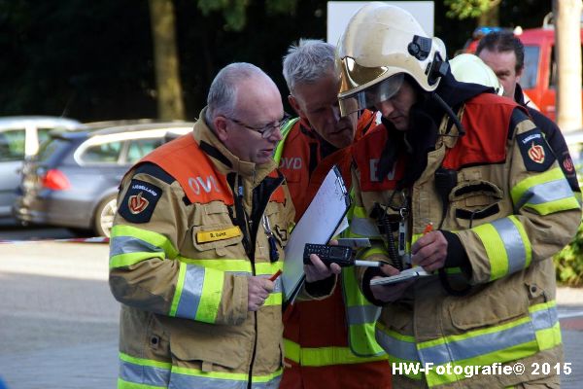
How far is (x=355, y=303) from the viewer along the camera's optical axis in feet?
23.9

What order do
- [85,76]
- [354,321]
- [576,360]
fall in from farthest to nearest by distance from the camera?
1. [85,76]
2. [576,360]
3. [354,321]

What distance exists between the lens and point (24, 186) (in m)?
26.1

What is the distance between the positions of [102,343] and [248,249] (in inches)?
336

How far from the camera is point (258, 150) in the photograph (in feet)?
20.6

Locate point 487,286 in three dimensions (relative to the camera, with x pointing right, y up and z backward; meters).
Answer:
(0.58, -0.27, -6.00)

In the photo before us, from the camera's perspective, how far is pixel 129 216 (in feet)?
19.6

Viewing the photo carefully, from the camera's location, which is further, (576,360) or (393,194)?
(576,360)

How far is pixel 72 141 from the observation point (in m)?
26.0

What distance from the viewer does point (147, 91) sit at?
52506mm

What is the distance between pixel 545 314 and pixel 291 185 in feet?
6.11

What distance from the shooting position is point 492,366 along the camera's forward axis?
5975 millimetres

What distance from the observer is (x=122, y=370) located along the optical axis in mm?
6224

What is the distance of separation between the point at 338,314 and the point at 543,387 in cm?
176

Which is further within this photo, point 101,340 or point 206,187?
point 101,340

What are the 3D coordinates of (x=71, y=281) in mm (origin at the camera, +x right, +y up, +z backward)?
(-2117, -837, -19627)

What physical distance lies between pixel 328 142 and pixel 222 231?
5.33ft

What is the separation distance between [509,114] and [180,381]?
1.25m

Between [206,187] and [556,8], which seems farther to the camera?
[556,8]

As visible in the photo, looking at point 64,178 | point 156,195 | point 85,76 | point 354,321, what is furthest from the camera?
point 85,76

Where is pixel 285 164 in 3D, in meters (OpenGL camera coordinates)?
(-0.02, 0.11, -7.78)

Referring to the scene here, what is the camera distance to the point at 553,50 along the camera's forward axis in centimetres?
2844

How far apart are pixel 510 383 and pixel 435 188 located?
621 millimetres
